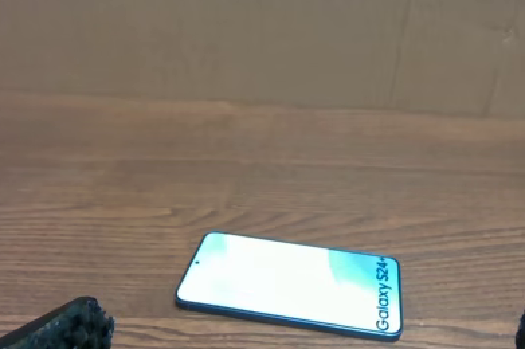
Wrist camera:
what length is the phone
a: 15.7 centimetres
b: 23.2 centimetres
a: 15.7 centimetres
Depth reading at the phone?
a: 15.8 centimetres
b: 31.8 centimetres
b: 31.8 centimetres
